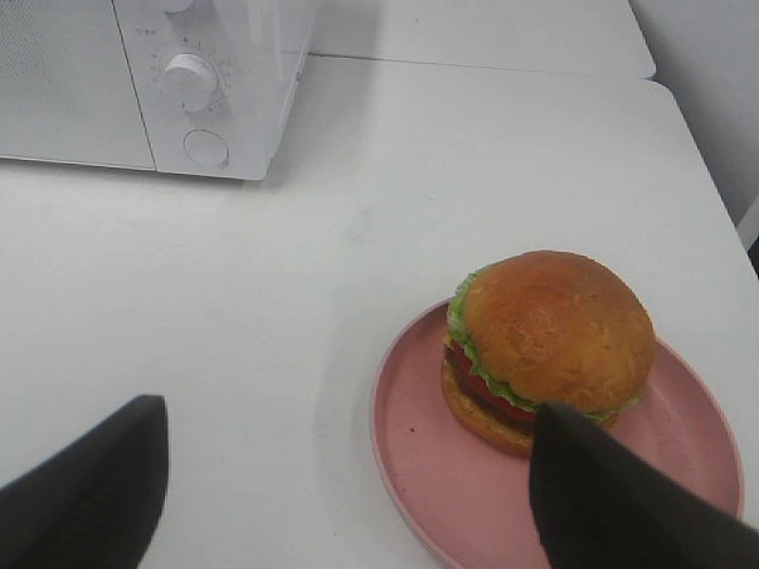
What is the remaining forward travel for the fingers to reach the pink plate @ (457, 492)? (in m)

0.187 m or so.

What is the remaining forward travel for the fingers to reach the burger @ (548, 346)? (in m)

0.183 m or so.

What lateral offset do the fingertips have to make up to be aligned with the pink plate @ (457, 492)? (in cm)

6.0 cm to the right to line up with the pink plate @ (457, 492).

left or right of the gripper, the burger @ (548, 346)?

Should be right.

